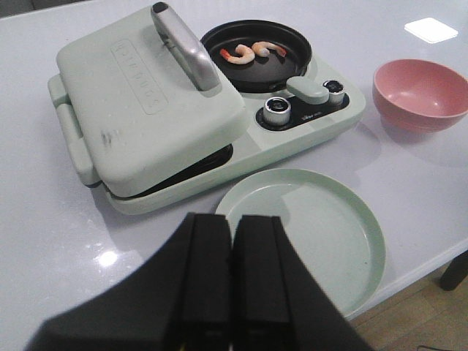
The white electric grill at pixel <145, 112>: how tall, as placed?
~6.6 inches

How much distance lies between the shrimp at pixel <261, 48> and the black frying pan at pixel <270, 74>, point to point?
~2.1 inches

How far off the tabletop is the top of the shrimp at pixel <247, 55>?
~2.7 inches

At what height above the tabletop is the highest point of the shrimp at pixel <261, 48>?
~2.6 inches

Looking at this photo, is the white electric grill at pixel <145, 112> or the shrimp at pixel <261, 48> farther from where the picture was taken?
the shrimp

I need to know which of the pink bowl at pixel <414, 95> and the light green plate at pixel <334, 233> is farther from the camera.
the pink bowl

